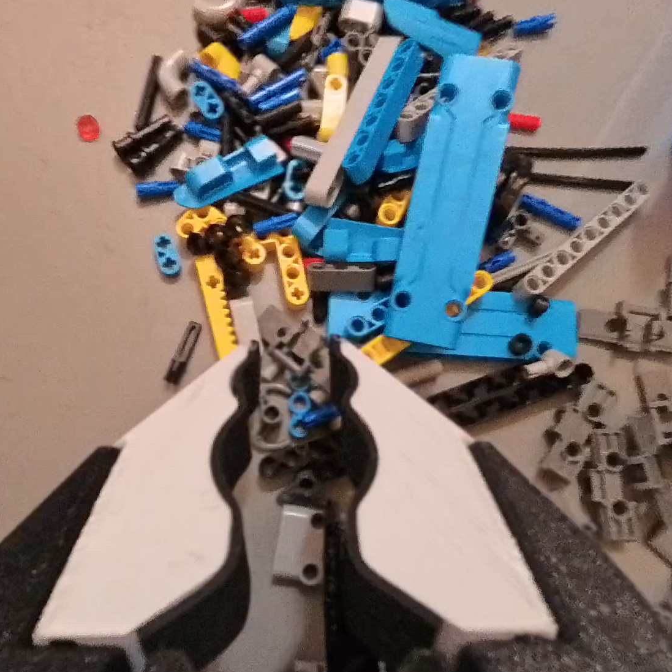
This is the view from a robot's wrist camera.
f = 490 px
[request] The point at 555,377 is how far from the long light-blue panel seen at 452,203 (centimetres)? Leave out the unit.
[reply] 7.1
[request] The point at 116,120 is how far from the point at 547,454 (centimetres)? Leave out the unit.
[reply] 19.9
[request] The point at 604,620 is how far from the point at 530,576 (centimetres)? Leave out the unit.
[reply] 1.0
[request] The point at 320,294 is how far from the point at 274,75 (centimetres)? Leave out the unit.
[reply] 8.2
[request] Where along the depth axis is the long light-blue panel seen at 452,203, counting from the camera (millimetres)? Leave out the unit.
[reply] 163
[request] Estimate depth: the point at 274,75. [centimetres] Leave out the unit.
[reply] 19.2
